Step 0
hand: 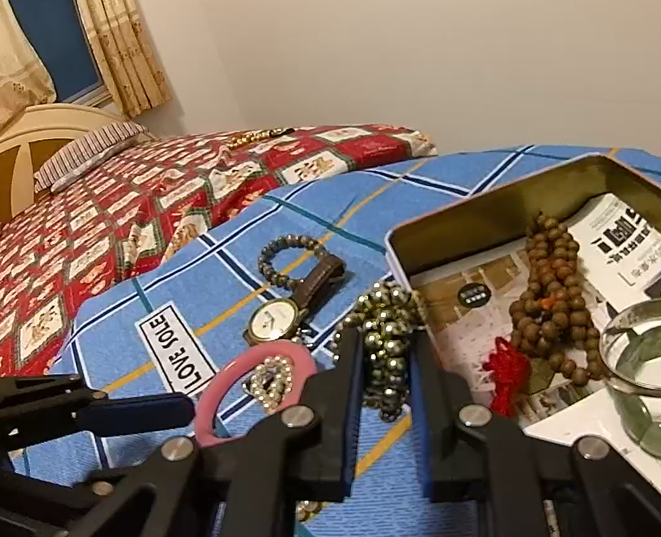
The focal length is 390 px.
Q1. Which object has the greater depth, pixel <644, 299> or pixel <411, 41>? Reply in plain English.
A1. Of pixel <644, 299> and pixel <411, 41>, the one with the larger depth is pixel <411, 41>.

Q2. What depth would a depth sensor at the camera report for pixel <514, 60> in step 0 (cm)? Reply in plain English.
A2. Pixel <514, 60> in step 0 appears at a camera distance of 101.9 cm.

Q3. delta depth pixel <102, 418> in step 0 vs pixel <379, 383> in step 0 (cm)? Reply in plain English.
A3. The range offset of pixel <102, 418> in step 0 beyond pixel <379, 383> in step 0 is 4.4 cm.

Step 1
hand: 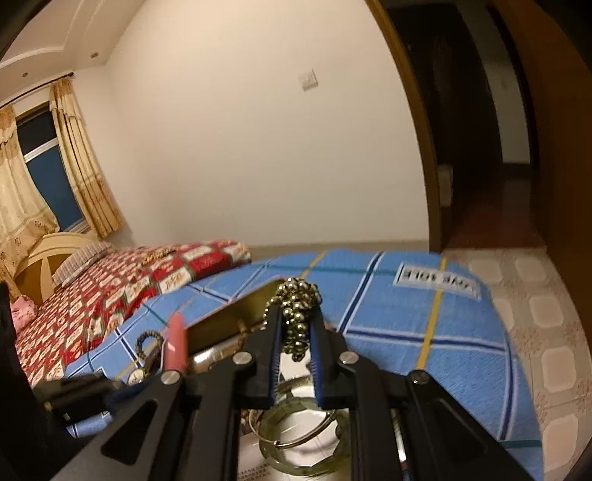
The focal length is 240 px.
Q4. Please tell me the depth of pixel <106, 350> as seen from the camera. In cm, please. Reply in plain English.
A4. Pixel <106, 350> lies at roughly 25.5 cm from the camera.

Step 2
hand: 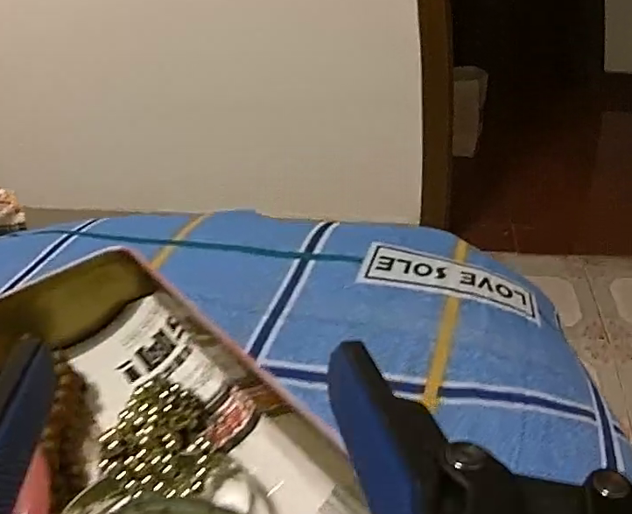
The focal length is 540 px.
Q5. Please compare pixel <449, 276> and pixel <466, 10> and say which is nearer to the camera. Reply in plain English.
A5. From the camera's viewpoint, the closer of pixel <449, 276> and pixel <466, 10> is pixel <449, 276>.

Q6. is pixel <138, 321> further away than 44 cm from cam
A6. no

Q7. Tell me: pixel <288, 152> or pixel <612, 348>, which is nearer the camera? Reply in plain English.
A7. Comparing pixel <288, 152> with pixel <612, 348>, the nearer to the camera is pixel <612, 348>.

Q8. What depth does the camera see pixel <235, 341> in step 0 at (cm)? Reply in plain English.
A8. Pixel <235, 341> in step 0 lies at roughly 25.0 cm from the camera.

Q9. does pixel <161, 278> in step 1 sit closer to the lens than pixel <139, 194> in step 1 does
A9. yes

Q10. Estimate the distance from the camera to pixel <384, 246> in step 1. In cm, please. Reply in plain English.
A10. The depth at pixel <384, 246> in step 1 is 127.2 cm.

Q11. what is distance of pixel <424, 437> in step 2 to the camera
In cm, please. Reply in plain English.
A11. In camera coordinates, pixel <424, 437> in step 2 has a depth of 8.8 cm.

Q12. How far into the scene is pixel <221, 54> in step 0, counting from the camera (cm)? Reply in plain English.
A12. The photo places pixel <221, 54> in step 0 at a depth of 204.0 cm.

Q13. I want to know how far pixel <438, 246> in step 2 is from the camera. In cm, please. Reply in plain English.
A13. Pixel <438, 246> in step 2 has a depth from the camera of 29.0 cm.

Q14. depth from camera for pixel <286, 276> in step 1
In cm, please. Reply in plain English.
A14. From the lens, pixel <286, 276> in step 1 is about 29.9 cm away.

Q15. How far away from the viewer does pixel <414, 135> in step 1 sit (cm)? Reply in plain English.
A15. The depth at pixel <414, 135> in step 1 is 90.7 cm.

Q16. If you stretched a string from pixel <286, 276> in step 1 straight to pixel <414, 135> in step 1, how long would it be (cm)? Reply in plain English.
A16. The distance from pixel <286, 276> in step 1 to pixel <414, 135> in step 1 is 98.3 cm.

